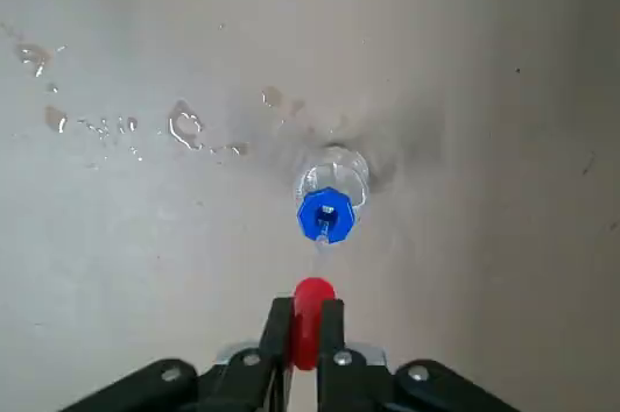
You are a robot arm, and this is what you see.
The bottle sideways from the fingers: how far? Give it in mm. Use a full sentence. The horizontal offset in the image from the tool tip to the bottle is 6 mm to the right.
